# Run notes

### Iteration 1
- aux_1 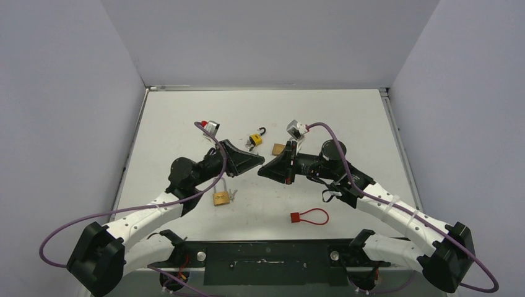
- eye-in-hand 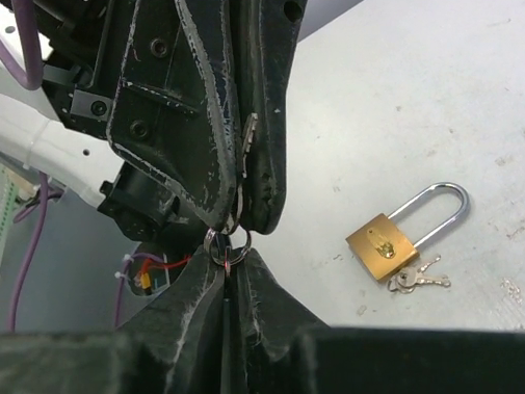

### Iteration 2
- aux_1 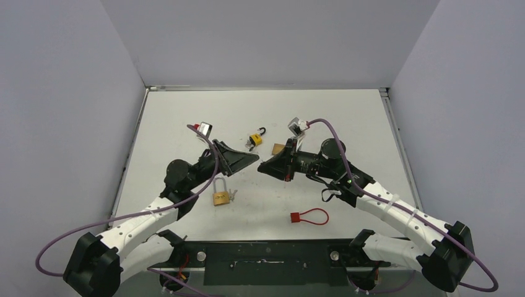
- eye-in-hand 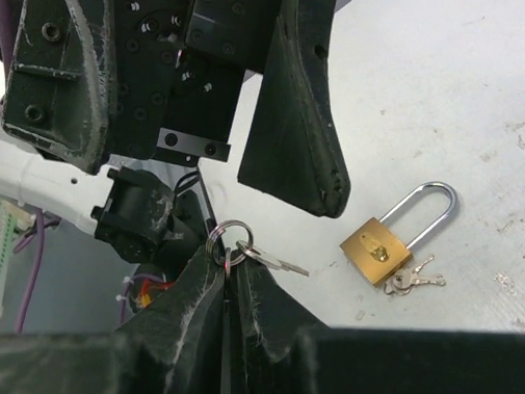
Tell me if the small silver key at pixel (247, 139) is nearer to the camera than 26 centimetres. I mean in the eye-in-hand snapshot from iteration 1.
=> yes
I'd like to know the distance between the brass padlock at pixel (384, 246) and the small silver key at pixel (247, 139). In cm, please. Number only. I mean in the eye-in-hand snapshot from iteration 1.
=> 33.4
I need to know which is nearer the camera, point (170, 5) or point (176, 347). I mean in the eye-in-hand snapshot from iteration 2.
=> point (176, 347)
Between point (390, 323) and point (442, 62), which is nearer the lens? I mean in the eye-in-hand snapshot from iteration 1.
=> point (390, 323)
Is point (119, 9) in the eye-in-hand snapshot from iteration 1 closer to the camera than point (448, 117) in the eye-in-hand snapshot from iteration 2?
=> yes
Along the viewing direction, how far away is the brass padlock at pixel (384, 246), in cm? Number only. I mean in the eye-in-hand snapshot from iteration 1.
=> 43.0
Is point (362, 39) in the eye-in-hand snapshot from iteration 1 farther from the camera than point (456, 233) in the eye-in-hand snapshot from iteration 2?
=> yes
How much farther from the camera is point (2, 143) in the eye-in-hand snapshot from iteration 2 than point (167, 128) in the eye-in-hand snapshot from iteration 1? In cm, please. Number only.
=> 27.6
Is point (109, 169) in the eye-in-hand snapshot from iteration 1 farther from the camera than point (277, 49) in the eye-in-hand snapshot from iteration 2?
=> yes
